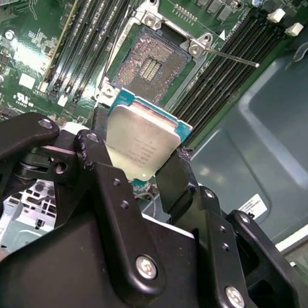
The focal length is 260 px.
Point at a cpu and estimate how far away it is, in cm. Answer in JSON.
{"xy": [142, 138], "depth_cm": 14.4}
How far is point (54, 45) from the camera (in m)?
0.227
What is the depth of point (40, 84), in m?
0.246
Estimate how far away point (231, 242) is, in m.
0.090
